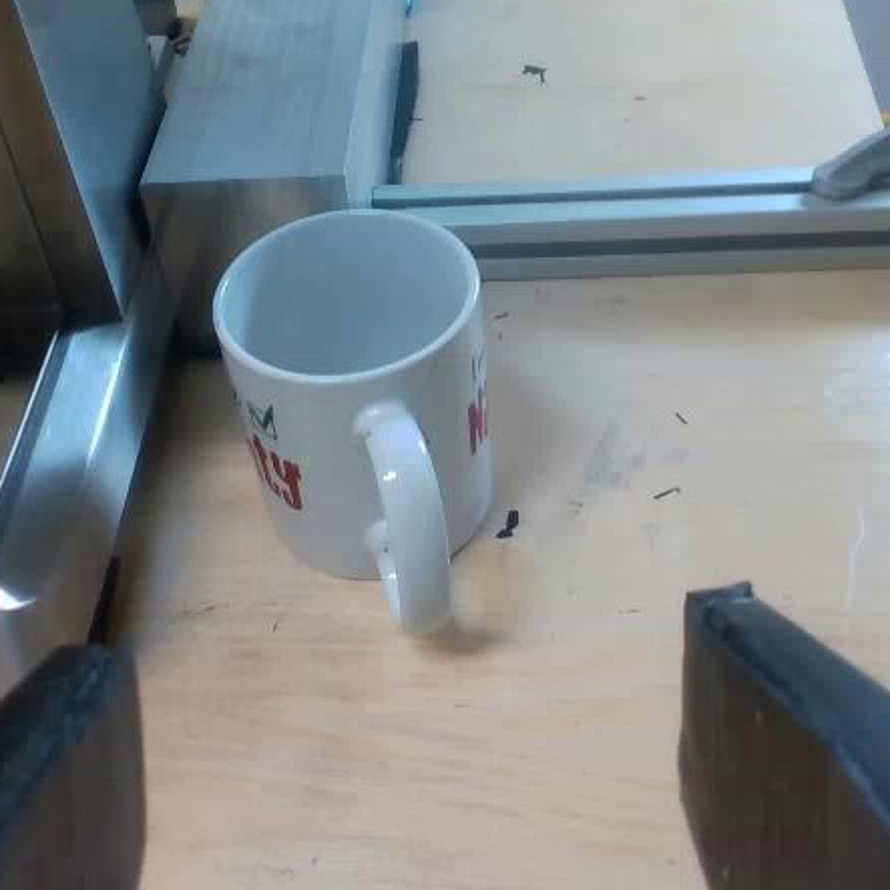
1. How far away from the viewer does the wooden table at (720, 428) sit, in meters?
0.442 meters
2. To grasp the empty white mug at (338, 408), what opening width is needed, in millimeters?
74 millimeters
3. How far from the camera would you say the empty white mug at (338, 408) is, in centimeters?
34.8 centimeters
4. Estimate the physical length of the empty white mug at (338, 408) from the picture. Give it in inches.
4.7 inches
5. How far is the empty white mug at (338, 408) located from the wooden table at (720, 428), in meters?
0.164 meters
